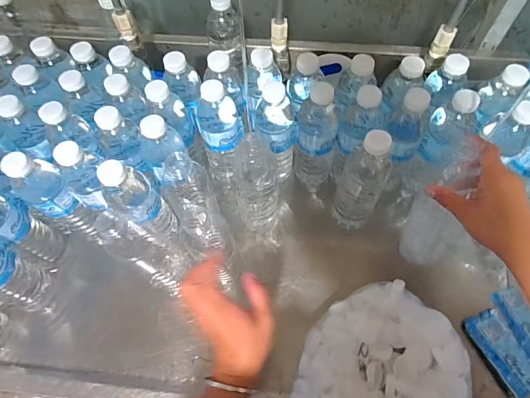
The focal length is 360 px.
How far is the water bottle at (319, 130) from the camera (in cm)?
55.6
